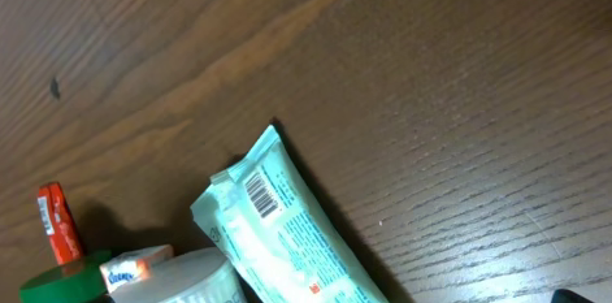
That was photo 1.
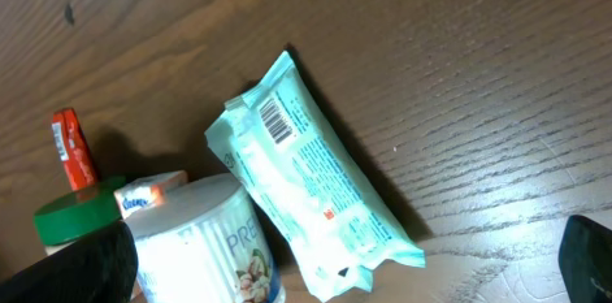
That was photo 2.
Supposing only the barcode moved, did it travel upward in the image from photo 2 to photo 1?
no

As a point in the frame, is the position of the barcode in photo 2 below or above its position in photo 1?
above

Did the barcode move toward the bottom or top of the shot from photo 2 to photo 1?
bottom

